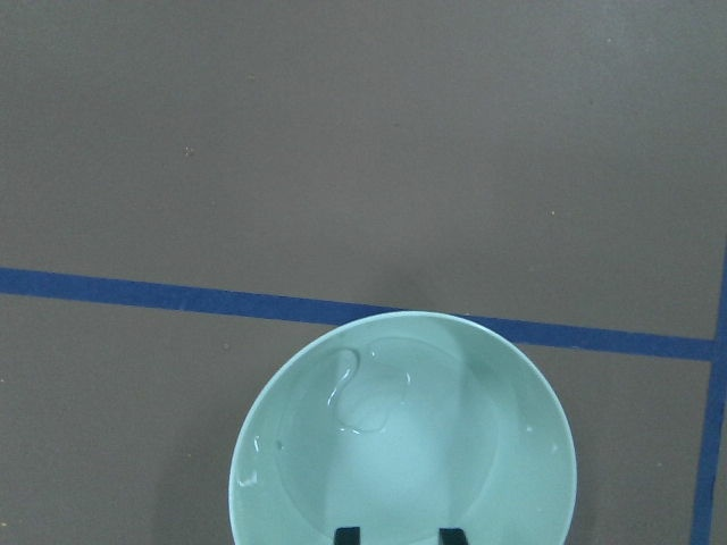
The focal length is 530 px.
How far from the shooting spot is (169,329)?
21.2cm

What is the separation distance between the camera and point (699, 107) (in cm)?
23.4

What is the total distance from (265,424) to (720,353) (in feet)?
0.675

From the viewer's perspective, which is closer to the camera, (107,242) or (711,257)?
(107,242)

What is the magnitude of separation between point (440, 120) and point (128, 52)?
127 millimetres

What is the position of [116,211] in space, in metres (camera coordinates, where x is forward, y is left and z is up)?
(0.208, 0.098, 0.025)

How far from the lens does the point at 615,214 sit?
232mm

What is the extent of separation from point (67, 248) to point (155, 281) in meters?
0.036

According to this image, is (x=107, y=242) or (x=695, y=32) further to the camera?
(x=695, y=32)

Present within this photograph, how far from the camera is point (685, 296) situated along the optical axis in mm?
237

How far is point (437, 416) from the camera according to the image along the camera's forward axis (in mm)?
215

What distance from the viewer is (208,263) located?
213mm

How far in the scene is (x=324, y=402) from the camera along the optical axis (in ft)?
0.689

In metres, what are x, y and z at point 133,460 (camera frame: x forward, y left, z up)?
(0.213, 0.093, -0.075)

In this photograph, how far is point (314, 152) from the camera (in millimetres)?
216

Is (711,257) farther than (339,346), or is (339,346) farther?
(711,257)

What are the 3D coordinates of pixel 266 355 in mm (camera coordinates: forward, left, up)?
(217, 40, -33)

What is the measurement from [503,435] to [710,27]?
0.663ft

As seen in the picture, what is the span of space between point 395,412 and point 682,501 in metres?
0.144

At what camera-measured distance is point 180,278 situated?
8.35 inches

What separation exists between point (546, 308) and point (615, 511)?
0.098 m
